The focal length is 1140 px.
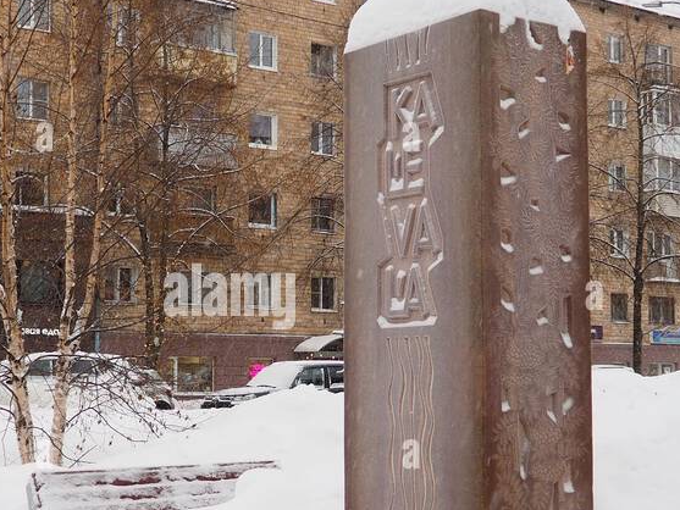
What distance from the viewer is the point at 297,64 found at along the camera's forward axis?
39814mm

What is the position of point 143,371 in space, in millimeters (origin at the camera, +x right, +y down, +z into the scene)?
(-2109, 1248, 12079)

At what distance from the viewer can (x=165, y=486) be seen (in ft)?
22.9

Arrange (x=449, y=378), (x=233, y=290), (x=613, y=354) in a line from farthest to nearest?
(x=613, y=354), (x=233, y=290), (x=449, y=378)

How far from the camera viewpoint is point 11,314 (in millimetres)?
10447

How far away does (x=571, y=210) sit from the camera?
4.24m

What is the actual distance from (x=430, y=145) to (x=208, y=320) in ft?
105

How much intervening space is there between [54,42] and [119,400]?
3.79 metres

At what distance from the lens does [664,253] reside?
46.8 m

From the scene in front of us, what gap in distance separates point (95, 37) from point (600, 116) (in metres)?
32.9

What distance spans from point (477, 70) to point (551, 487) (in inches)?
57.5

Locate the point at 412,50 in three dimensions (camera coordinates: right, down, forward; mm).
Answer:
(250, -725, 4208)

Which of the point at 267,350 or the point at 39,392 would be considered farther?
the point at 267,350

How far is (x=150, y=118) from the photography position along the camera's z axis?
25.5 m

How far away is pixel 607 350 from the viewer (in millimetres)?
48085

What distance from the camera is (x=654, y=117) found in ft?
128

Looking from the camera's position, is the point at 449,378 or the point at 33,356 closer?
the point at 449,378

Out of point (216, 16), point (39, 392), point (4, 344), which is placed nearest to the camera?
point (4, 344)

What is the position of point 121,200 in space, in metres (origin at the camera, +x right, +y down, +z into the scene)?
(-2.46, -0.61, 12.78)

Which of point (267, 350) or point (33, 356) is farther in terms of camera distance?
point (267, 350)

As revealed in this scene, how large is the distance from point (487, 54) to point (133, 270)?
29.1m

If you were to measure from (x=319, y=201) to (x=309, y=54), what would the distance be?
5.75 meters

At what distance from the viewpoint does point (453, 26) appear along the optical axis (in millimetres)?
4077
